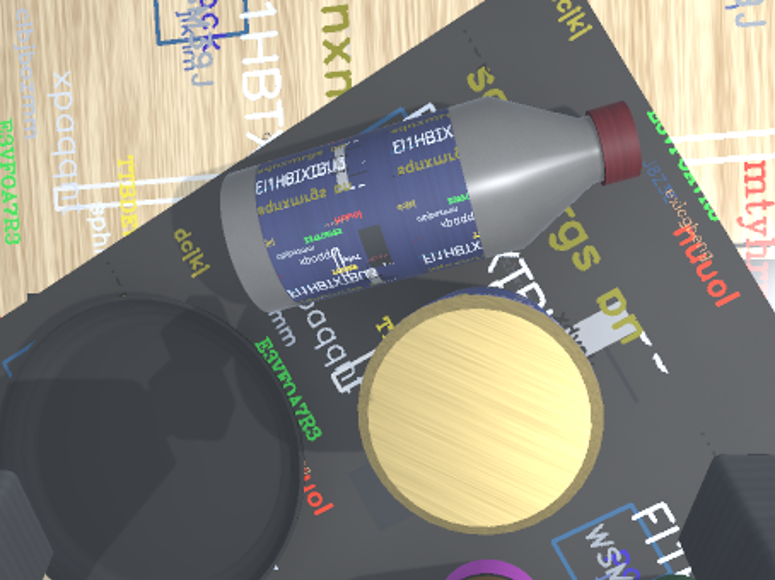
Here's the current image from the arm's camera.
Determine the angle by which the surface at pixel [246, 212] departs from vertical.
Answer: Approximately 74 degrees
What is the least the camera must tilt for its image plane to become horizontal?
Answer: Approximately 9 degrees
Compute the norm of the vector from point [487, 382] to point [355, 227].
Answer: Approximately 0.086 m
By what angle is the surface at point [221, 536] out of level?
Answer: Approximately 0 degrees
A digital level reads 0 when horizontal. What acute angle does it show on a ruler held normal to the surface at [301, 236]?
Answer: Approximately 78 degrees
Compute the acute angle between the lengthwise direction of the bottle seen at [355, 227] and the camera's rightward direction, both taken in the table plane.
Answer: Approximately 14 degrees
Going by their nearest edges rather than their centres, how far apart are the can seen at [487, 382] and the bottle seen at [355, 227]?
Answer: Approximately 0.010 m
